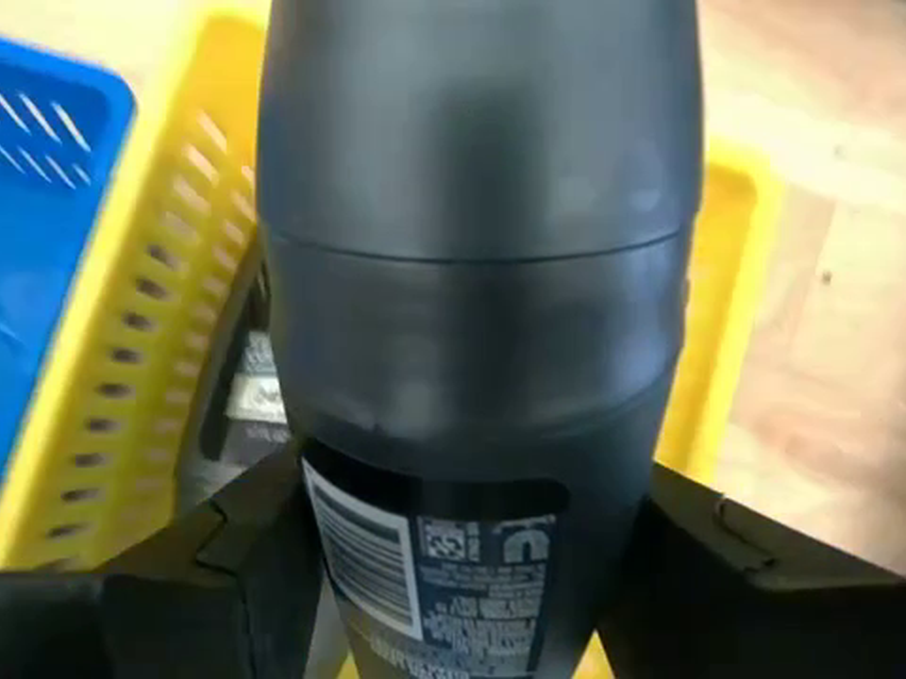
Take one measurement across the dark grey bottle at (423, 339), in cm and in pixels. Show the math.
Physical size: about 4.2 cm
Edge pixels: (272, 339), (682, 339)
Size in pixels = 682 - 272 = 410 px
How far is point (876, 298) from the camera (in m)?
0.163
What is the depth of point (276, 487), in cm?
7.9
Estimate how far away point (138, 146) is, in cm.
10.7
